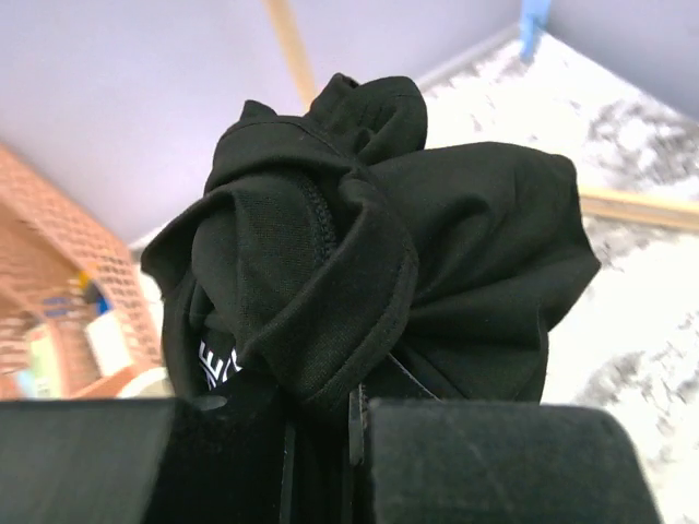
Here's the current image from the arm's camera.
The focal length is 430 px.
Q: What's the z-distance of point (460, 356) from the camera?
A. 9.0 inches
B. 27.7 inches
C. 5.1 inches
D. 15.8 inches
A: C
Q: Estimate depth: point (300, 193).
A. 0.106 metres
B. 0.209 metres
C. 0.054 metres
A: A
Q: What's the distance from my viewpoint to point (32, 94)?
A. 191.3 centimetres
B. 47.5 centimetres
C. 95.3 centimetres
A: B
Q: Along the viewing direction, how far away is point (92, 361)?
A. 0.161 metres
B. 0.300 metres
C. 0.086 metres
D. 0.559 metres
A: D
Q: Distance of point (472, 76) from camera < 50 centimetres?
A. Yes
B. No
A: B
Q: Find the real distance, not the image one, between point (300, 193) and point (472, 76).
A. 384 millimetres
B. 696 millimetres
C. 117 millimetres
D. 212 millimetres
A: B
